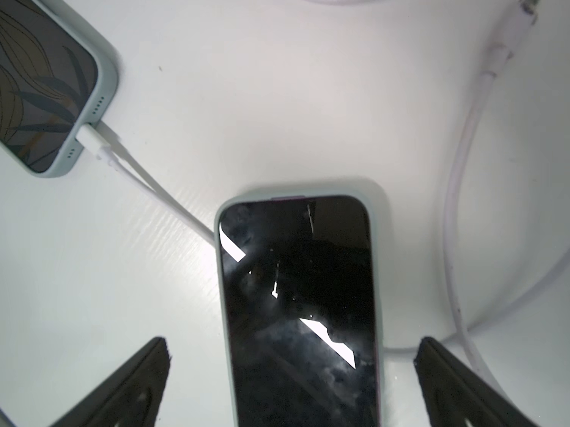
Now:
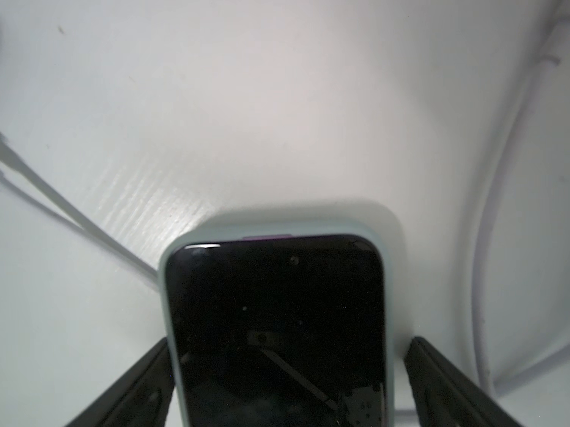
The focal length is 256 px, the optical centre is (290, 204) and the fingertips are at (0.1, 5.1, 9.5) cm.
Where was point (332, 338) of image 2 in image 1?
[333, 275]
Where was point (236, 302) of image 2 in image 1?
[265, 246]
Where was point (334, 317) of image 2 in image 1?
[335, 258]
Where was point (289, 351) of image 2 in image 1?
[303, 283]
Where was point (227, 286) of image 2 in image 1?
[259, 234]
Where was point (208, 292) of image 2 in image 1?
[246, 239]
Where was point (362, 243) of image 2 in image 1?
[353, 200]
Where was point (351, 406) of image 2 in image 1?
[349, 335]
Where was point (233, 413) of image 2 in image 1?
[261, 334]
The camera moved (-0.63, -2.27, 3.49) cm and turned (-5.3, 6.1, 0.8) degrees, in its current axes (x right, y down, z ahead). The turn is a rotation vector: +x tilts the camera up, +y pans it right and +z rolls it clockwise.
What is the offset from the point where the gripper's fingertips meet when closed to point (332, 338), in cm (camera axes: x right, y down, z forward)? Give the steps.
Same point in image 1: (333, 275)
Lens distortion: small
With the camera's turn undone = (333, 275) rotated by (5.3, -6.1, -0.8) degrees = (306, 249)
Parallax in y = 249 − 338 = -89 px
Pixels from centre = 249 − 204 = 45 px
Depth = (focal length × move down − pixels from centre × move ahead) ÷ parallax = (256 × (-2.27) − 45 × 3.49) ÷ (-89) = (-581.12 − 157.05) ÷ (-89) = -738.17 ÷ (-89) = 8.3 cm
Right of the camera ≈ 1.3 cm
Down from the camera ≈ 4.1 cm
Offset = (right, down, depth) − fingertips = (1.3, 4.1, 8.3) − (0.1, 5.1, 9.5) = (1.2, -1.0, -1.2) cm
Between the fingers? maybe
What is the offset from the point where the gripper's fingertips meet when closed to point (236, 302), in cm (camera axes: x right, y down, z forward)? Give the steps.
Same point in image 1: (265, 246)
Lens distortion: small
With the camera's turn undone = (265, 246) rotated by (5.3, -6.1, -0.8) degrees = (238, 223)
Parallax in y = 223 − 302 = -79 px
Pixels from centre = 223 − 204 = 19 px
Depth = (focal length × move down − pixels from centre × move ahead) ÷ parallax = (256 × (-2.27) − 19 × 3.49) ÷ (-79) = (-581.12 − 66.31) ÷ (-79) = -647.43 ÷ (-79) = 8.2 cm
Right of the camera ≈ -1.7 cm
Down from the camera ≈ 2.9 cm
Offset = (right, down, depth) − fingertips = (-1.7, 2.9, 8.2) − (0.1, 5.1, 9.5) = (-1.8, -2.2, -1.3) cm
Between the fingers? no
